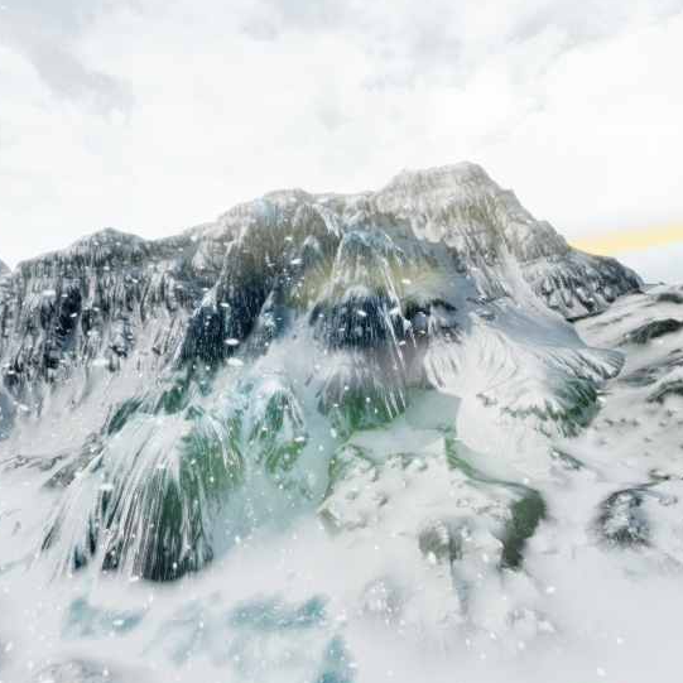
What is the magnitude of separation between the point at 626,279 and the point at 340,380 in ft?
32.9

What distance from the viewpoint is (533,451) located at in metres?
6.32

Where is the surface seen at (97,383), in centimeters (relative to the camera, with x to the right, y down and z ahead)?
(-669, 110, 1169)

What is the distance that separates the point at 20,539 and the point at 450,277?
34.4 ft

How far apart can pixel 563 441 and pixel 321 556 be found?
415cm

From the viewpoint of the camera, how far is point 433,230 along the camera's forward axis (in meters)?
12.5

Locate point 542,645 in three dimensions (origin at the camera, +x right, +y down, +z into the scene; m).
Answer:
(1.80, 2.69, 3.67)

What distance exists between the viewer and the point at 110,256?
1345cm

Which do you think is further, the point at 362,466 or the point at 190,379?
the point at 190,379

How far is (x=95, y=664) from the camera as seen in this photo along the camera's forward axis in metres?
4.37

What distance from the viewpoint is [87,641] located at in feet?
16.0

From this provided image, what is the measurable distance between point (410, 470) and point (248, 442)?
8.93 feet

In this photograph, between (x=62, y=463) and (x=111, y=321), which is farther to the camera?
(x=111, y=321)

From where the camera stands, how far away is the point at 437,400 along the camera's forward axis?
8.11 meters

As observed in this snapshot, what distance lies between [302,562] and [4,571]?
176 inches

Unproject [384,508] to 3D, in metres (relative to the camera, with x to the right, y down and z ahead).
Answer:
(0.59, 2.21, 5.55)

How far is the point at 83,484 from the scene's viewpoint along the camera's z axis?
20.7 feet

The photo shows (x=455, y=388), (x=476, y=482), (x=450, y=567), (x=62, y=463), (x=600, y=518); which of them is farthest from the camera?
(x=62, y=463)

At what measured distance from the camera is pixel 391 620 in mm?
4141

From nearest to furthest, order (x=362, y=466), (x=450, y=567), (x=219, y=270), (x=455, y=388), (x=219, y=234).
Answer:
(x=450, y=567)
(x=362, y=466)
(x=455, y=388)
(x=219, y=270)
(x=219, y=234)

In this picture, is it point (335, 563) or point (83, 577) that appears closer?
point (335, 563)

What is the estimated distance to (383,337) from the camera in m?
9.01

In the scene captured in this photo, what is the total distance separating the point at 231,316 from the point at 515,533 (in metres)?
7.80
